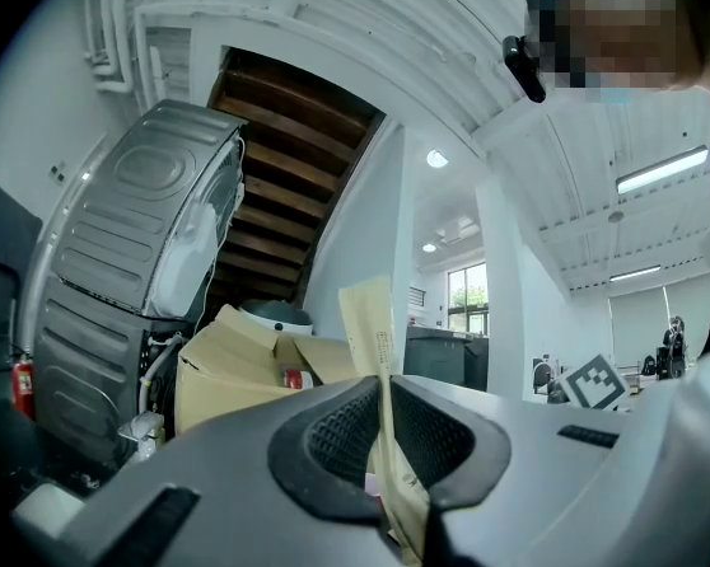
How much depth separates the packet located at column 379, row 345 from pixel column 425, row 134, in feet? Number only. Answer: 3
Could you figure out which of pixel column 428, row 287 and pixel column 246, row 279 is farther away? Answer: pixel column 428, row 287
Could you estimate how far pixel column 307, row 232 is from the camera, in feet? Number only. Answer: 6
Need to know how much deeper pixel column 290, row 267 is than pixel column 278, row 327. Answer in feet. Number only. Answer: 3
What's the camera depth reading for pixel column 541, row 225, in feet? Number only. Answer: 6
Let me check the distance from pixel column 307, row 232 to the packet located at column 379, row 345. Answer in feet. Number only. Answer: 6
